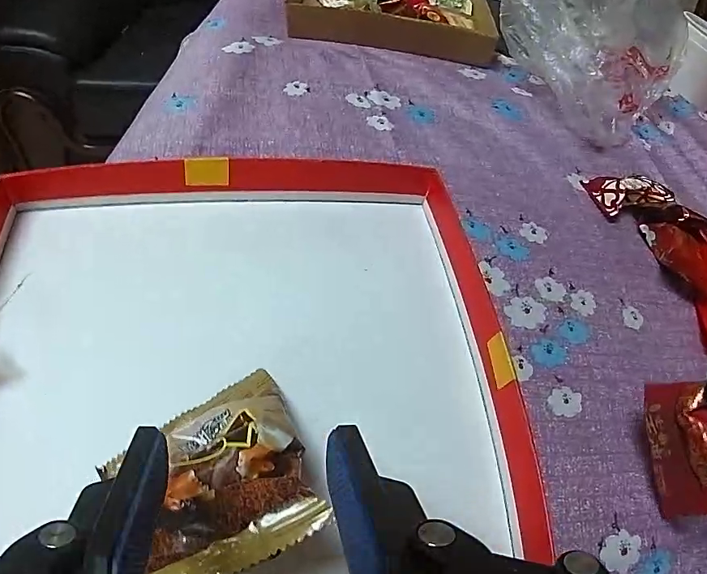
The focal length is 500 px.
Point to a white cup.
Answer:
(704, 58)

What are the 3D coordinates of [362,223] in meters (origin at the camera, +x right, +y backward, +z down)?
(0.005, -0.286, -0.036)

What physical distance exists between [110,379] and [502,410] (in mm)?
179

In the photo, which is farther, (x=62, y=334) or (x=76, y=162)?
(x=76, y=162)

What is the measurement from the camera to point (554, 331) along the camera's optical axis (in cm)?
26.9

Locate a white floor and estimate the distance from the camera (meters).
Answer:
(216, 305), 0.236 meters

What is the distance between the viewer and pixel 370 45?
17.15 inches

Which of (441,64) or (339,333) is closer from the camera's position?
(339,333)

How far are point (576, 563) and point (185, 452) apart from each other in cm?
12.2

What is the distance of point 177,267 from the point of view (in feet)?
0.802

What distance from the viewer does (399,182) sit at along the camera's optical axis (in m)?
0.292

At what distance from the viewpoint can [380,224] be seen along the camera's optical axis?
28.9cm

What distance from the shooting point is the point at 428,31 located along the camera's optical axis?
16.40 inches

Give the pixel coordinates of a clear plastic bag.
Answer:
(587, 38)

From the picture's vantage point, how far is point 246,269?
253 mm

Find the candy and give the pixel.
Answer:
(704, 439)

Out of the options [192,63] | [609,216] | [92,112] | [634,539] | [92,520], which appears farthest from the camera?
[92,112]

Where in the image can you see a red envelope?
(676,468)

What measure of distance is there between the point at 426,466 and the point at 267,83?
0.988 feet

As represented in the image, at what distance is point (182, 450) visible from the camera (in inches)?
5.90

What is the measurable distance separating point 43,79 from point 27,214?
1.035m

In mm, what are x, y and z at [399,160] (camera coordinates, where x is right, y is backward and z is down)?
(33, -336, -86)
